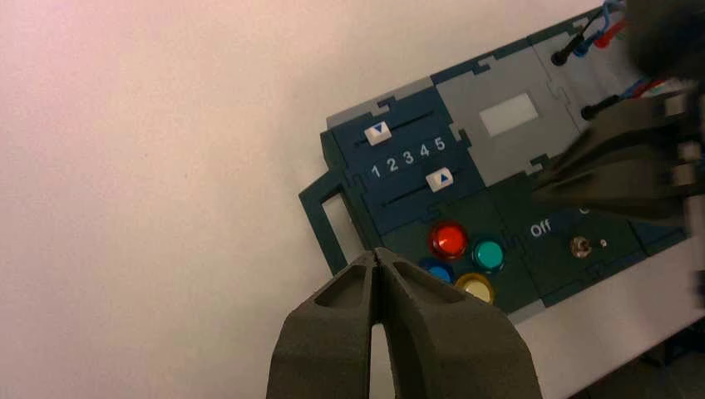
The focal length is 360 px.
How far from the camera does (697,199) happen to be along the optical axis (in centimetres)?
15.7

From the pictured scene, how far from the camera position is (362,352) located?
0.070 m

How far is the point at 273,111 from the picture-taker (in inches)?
15.56

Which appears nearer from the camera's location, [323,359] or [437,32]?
[323,359]

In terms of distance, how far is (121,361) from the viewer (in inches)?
13.88

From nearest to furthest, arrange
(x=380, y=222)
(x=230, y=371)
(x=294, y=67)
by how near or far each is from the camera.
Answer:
(x=380, y=222)
(x=230, y=371)
(x=294, y=67)

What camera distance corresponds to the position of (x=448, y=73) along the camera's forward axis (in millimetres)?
317

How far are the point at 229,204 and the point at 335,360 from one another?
335 mm

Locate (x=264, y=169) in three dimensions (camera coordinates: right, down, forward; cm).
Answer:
(-9.3, -3.5, 38.5)

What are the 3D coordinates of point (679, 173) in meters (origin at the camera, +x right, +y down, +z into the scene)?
(0.146, -0.013, 0.159)

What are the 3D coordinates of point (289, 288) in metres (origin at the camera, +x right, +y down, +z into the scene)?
(-0.063, 0.088, 0.368)

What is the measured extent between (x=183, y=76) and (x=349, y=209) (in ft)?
0.837

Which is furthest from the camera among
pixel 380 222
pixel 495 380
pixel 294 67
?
pixel 294 67

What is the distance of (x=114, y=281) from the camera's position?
36.3 centimetres

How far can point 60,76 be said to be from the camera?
0.394m

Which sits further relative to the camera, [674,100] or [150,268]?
[150,268]

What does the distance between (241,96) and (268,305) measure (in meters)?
0.228

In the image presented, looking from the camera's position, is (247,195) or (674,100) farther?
(247,195)

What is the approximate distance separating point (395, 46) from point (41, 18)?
0.401m

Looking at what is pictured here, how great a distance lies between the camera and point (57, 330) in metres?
0.355

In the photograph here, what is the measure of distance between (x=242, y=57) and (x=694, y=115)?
1.275ft

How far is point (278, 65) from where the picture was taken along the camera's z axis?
404 millimetres

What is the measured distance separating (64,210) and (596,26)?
1.806ft
